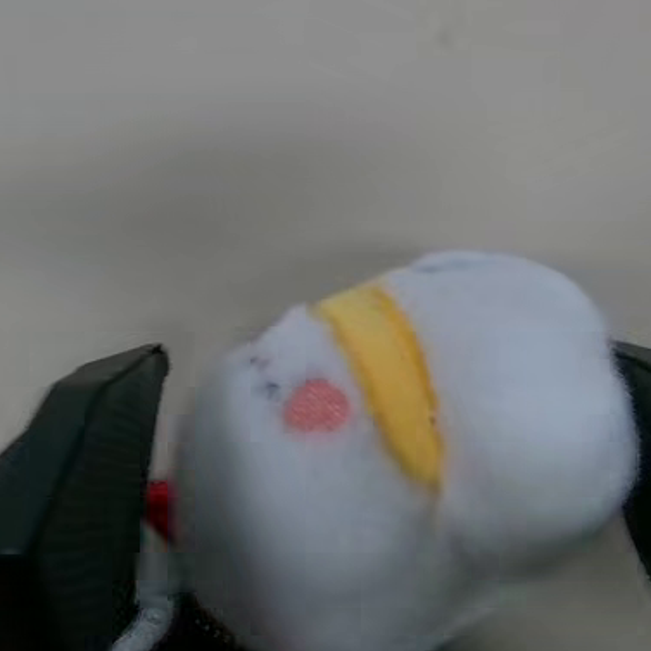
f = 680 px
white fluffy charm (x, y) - (399, 449)
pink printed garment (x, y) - Pink printed garment not found
